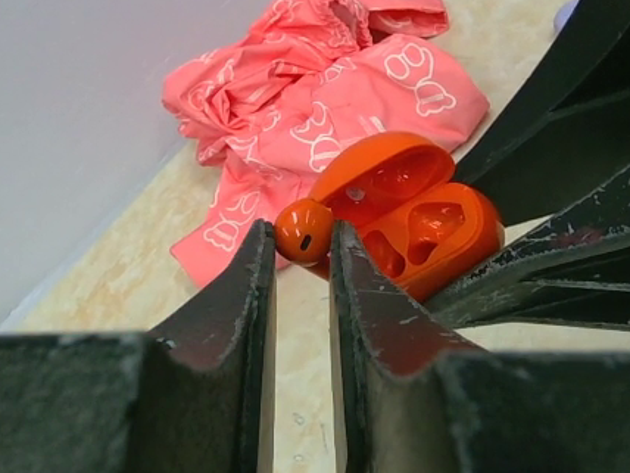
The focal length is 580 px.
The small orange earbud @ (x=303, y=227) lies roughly 1.3 cm from the fingertips.
